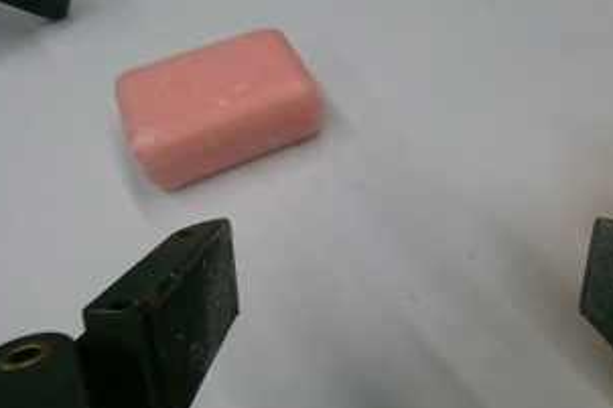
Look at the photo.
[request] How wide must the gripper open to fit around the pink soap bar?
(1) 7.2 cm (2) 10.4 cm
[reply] (1) 7.2 cm
